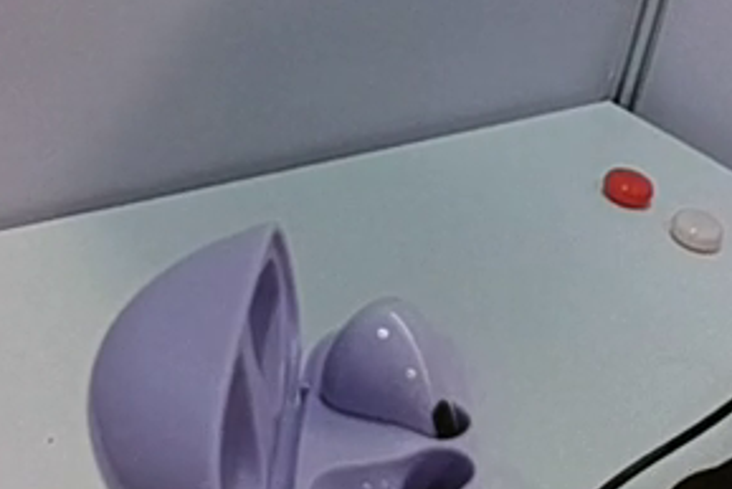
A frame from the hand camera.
| depth of the seated lilac earbud at (391, 368) | 87 mm |
| gripper opening for the seated lilac earbud at (391, 368) | 15 mm |
| Euclidean distance the lilac charging case at (226, 457) to the seated lilac earbud at (391, 368) | 23 mm |
